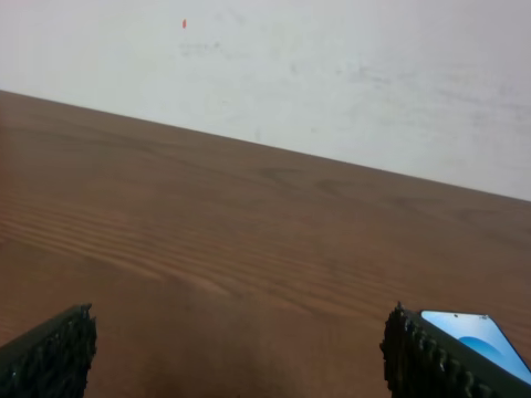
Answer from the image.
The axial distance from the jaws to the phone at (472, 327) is 0.172 metres.
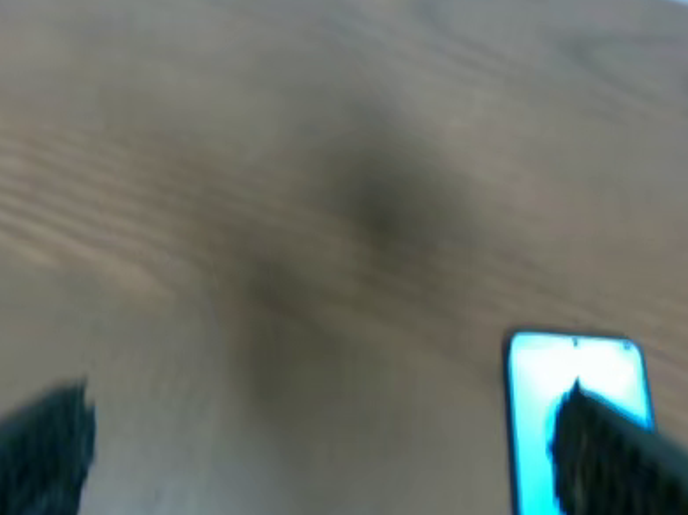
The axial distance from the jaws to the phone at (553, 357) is 0.173 metres.
